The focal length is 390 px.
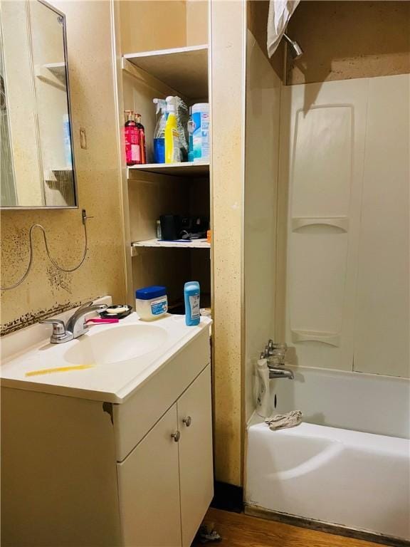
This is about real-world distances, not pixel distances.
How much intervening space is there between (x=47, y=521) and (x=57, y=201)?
0.91 m

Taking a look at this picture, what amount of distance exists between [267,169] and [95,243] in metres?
0.86

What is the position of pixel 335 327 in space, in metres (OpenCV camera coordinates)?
(0.71, 0.29, 2.09)

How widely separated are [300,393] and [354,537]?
696mm

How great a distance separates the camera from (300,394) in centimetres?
209

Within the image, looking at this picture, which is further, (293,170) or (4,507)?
(293,170)

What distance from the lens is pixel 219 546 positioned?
1.49m

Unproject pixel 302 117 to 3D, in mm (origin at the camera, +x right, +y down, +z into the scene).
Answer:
(502, -797, 1983)

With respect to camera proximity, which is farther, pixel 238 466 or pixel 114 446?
pixel 238 466

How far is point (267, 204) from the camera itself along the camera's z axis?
184 cm

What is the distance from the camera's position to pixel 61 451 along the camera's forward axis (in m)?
0.94

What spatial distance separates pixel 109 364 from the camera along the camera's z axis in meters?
1.02

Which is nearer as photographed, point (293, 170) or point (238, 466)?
point (238, 466)

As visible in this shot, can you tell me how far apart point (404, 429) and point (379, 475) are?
0.58 m

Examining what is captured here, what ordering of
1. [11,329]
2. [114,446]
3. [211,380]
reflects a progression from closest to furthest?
[114,446] → [11,329] → [211,380]

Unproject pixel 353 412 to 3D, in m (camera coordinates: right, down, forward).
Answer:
(0.77, 0.72, 2.01)

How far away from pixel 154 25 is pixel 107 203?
0.93 meters

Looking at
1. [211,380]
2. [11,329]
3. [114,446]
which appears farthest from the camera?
[211,380]

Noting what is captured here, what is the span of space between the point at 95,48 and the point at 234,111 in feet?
1.90

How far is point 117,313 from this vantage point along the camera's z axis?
1.44 meters

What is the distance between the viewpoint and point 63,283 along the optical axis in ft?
4.37

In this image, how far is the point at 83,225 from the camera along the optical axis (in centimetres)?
142

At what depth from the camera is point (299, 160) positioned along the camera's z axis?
202cm
